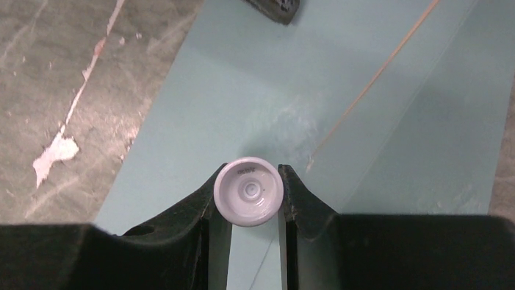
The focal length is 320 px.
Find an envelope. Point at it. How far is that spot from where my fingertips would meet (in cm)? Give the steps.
Where the fingertips would meet: pixel (257, 171), depth ≈ 14.9 cm
Envelope: pixel (267, 79), depth ≈ 15.6 cm
Forward = object depth − fingertip depth = 15.6 − 14.9 = 0.7 cm
Right of the fingertips ≈ 0.5 cm
Down from the fingertips ≈ -4.4 cm
Straight-line distance = √(forward² + right² + down²) = √(0.7² + 0.5² + (-4.4)²) = 4.5 cm
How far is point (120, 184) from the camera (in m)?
0.169
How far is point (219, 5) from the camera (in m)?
0.151
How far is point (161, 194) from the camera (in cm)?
16.9
